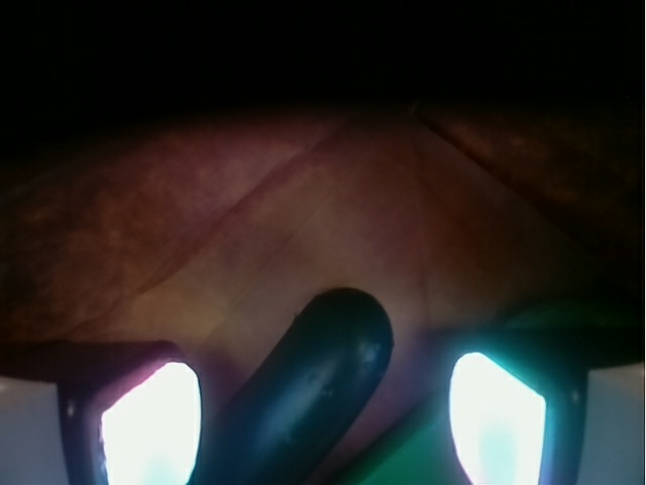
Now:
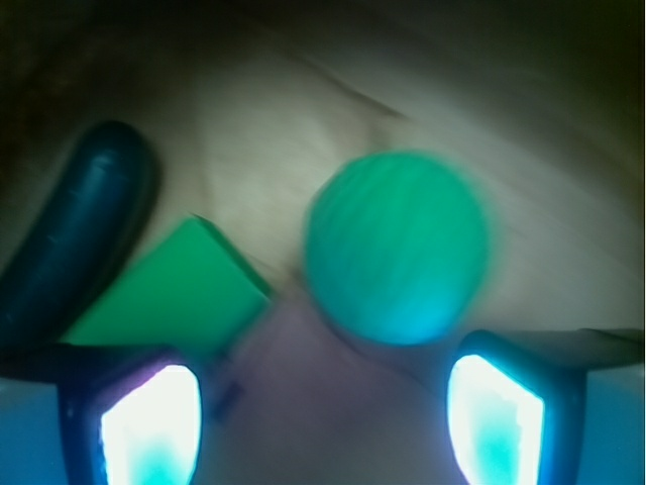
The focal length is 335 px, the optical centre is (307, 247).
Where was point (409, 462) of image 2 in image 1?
out of view
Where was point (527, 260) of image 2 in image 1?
out of view
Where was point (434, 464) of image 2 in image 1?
out of view
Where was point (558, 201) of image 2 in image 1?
out of view
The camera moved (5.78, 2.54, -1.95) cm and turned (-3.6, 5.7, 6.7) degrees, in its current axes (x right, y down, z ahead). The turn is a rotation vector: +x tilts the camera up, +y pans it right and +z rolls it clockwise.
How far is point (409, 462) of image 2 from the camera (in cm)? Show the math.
In image 1: out of view, so can't triangulate
Depth by eye: about 9.5 cm
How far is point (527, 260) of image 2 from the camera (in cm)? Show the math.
In image 1: out of view, so can't triangulate
Depth by eye: about 9.5 cm
